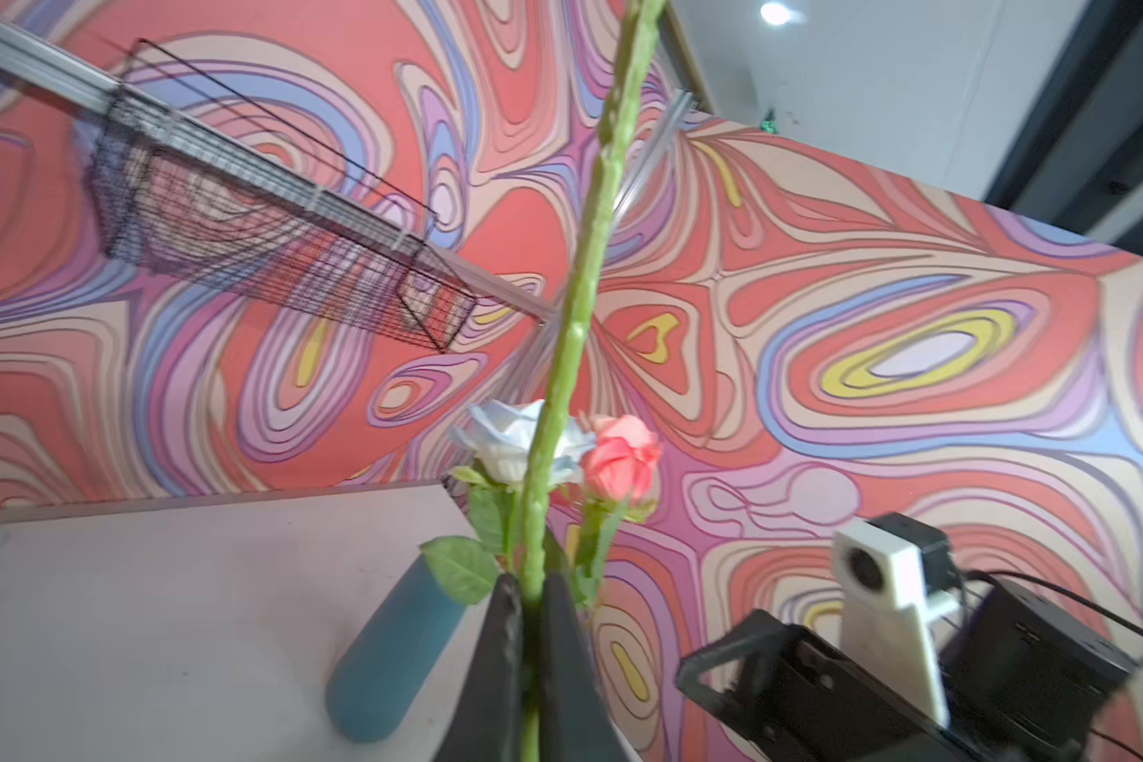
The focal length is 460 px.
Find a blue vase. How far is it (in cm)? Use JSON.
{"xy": [379, 673], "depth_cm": 50.9}
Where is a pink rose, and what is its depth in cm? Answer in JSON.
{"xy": [619, 463], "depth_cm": 30.7}
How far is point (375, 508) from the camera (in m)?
0.861
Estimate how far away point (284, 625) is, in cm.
58.3
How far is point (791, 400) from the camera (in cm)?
74.9
